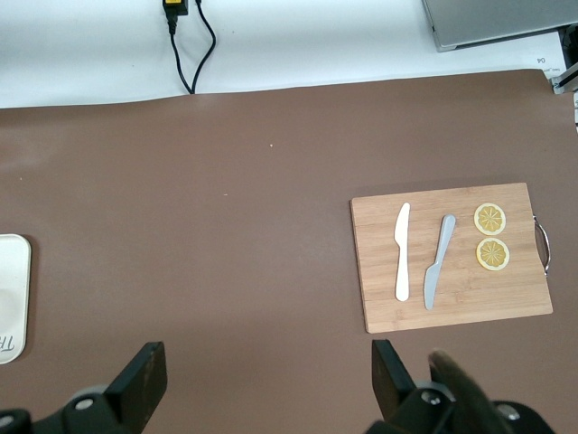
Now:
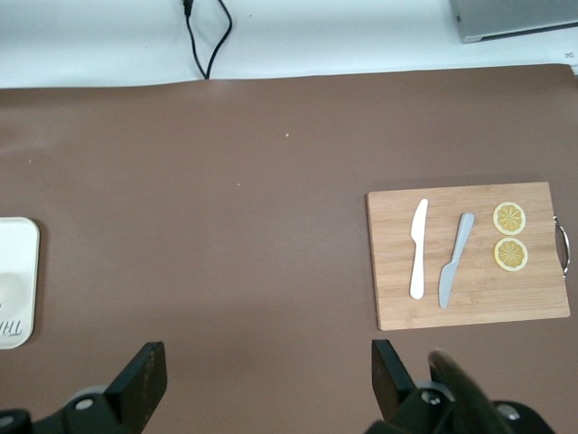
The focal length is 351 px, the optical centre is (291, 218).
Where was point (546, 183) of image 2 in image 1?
[524, 184]
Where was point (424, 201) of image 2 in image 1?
[406, 205]
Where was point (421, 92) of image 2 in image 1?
[400, 100]
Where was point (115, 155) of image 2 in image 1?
[104, 170]
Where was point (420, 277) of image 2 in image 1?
[405, 279]
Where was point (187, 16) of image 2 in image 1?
[172, 34]
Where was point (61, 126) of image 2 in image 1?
[51, 143]
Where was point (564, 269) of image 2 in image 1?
[545, 267]
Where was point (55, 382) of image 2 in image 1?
[48, 397]
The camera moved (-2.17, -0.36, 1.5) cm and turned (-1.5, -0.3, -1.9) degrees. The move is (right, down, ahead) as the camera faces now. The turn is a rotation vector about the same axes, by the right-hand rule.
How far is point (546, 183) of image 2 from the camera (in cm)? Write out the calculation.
In image 1: (524, 184)
Lens distortion: small
Without the rotation = (524, 184) rotated by (1.5, 0.3, 1.9) degrees = (528, 182)
Disparity in x = 528 - 546 = -18 px
Pixels from centre = 528 - 291 = 237 px
Depth = (focal length · move right - pixels from centre · move ahead) / disparity = (351 · (-2.17) - 237 · 1.5) / (-18) = (-761.67 - 355.5) / (-18) = -1117.17 / (-18) = 62.1 cm
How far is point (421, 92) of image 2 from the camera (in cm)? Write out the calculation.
In image 1: (400, 100)
Lens distortion: small
Without the rotation = (400, 100) rotated by (1.5, 0.3, 1.9) degrees = (407, 93)
Disparity in x = 407 - 421 = -14 px
Pixels from centre = 407 - 291 = 116 px
Depth = (focal length · move right - pixels from centre · move ahead) / disparity = (351 · (-2.17) - 116 · 1.5) / (-14) = (-761.67 - 174) / (-14) = -935.67 / (-14) = 66.8 cm
